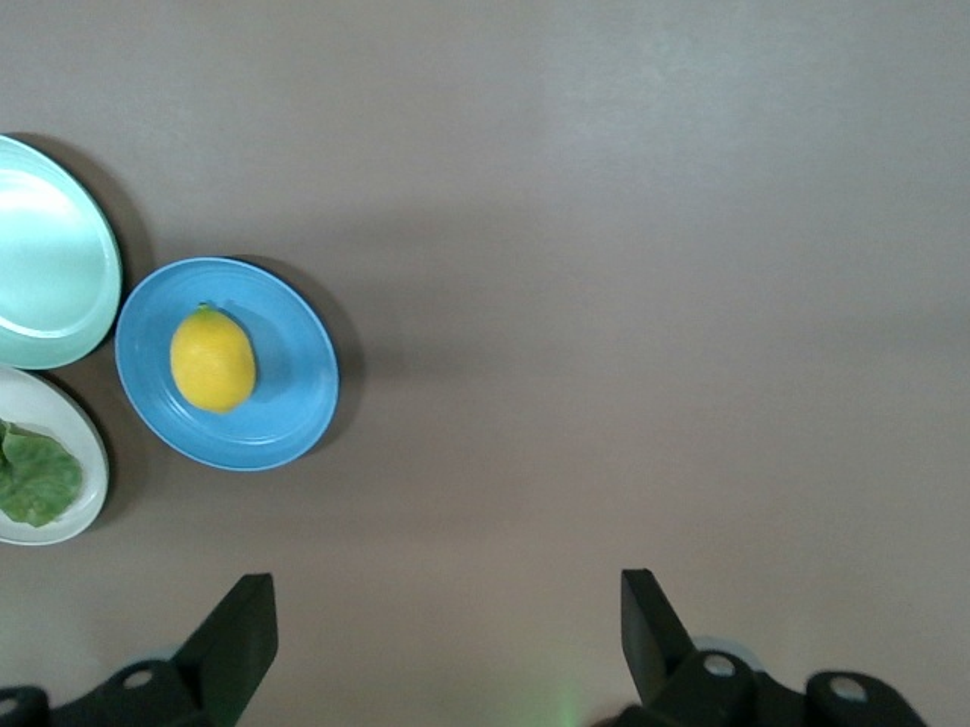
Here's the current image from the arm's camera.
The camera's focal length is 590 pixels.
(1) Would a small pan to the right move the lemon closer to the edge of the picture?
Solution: Yes
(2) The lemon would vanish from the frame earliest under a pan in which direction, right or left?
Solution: Right
